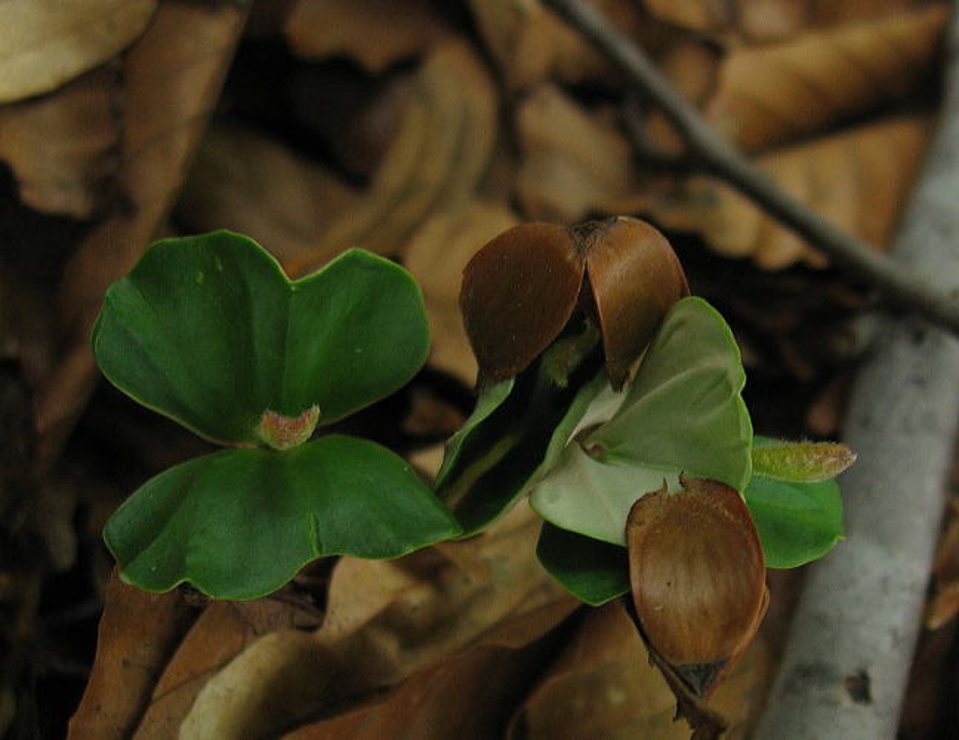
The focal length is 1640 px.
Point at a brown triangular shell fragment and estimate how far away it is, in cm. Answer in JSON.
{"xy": [696, 577], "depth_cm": 12.6}
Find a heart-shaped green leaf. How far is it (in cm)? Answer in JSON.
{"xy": [273, 515], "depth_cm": 13.4}
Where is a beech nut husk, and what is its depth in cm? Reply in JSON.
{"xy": [567, 281], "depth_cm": 12.9}
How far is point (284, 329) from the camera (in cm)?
14.0
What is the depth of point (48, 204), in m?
0.176
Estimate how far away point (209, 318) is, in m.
0.138
